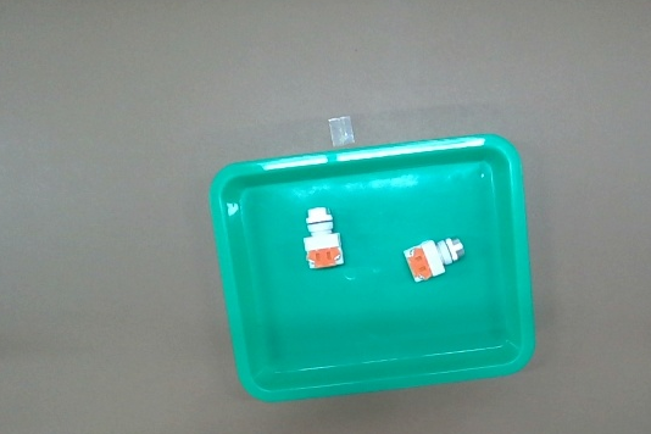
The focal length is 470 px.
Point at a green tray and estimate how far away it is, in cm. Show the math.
Pixel: (352, 327)
Endpoints: (223, 285), (529, 251)
Apparent span = √((529 − 223)² + (285 − 251)²) = 308 px
True span ≈ 33.1 cm
Depth = focal length × true span / apparent span = 470 × 33.1 / 308 = 50.5 cm
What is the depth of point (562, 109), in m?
0.523
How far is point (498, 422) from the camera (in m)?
0.581
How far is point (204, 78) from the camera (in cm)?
51.1
